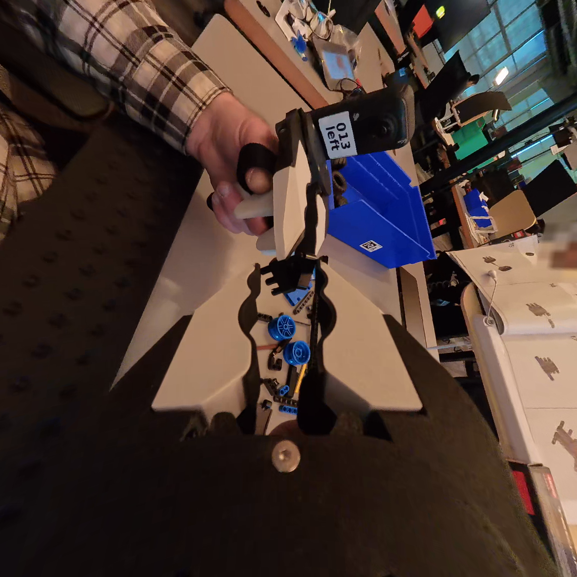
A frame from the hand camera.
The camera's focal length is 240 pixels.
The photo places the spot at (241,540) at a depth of 39 mm.
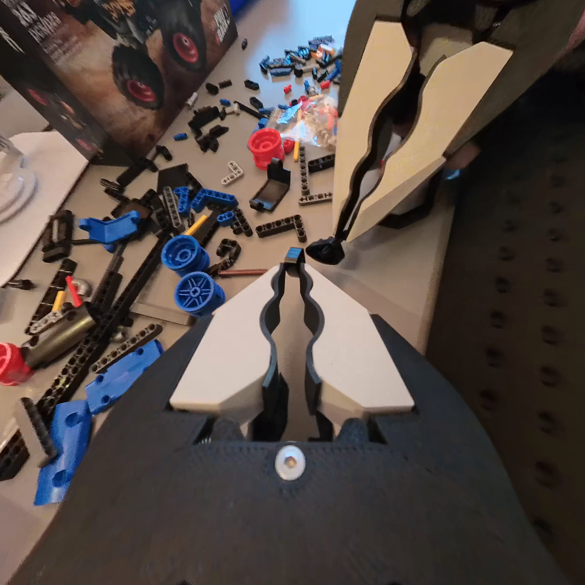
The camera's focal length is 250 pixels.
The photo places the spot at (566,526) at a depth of 100 mm.
